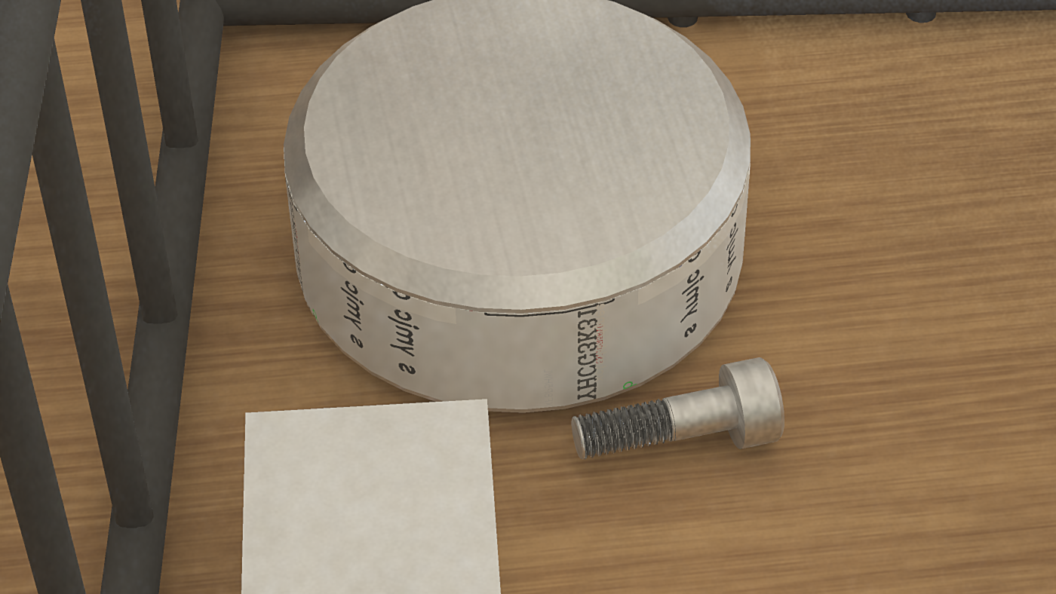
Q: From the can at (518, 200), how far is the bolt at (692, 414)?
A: 48 mm
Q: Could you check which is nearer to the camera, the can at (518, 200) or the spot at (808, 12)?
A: the can at (518, 200)
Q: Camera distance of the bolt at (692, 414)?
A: 409 mm
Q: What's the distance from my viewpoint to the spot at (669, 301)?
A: 411 mm
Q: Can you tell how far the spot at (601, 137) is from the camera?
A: 422 mm
